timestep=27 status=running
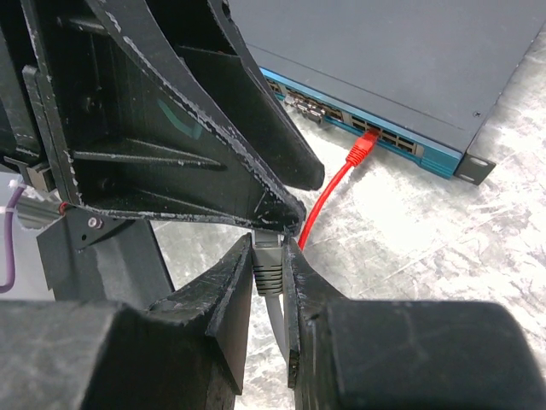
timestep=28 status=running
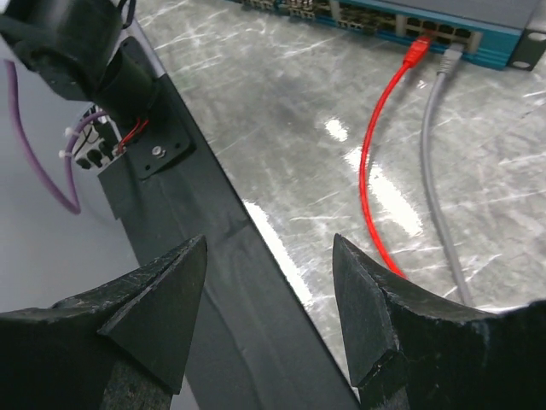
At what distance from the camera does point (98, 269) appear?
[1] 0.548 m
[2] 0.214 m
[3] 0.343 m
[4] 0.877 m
3
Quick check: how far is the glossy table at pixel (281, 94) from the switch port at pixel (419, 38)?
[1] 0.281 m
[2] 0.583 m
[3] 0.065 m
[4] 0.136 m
4
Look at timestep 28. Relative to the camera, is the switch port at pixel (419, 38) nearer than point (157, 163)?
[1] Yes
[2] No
1
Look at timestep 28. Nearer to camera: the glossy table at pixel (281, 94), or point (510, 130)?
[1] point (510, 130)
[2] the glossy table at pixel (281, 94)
1
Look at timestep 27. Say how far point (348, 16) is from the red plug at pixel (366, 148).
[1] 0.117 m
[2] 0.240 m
1
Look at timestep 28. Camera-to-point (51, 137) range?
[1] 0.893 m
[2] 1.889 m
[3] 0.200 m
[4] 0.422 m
4
